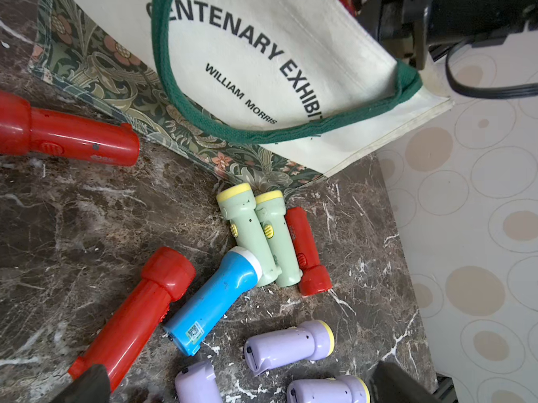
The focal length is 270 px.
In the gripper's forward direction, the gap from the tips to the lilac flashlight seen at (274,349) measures 15 centimeters.
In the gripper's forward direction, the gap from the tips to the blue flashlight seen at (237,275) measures 17 centimeters.
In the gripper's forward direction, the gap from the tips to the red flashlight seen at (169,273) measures 14 centimeters.
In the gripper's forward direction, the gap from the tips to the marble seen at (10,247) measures 12 centimeters.
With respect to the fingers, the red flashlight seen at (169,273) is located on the left.
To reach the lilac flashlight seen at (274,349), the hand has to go right.
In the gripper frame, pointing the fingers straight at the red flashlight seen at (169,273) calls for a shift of 6 centimeters to the left and 6 centimeters down.
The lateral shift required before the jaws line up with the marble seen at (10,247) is 18 centimeters to the left.
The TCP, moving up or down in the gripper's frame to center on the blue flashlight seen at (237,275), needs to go 8 centimeters down.
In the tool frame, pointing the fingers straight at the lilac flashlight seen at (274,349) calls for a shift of 4 centimeters to the right and 16 centimeters down.
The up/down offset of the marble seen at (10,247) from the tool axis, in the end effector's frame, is 2 centimeters down.
